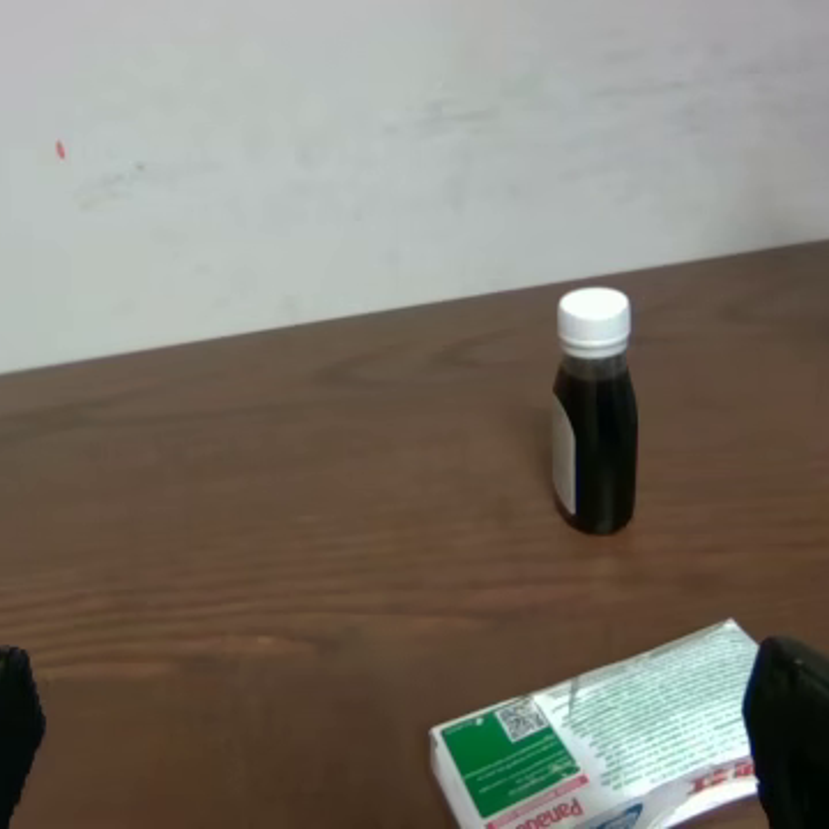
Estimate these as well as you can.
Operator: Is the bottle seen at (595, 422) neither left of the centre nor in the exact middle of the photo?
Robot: yes
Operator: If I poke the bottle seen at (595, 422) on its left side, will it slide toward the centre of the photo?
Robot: no
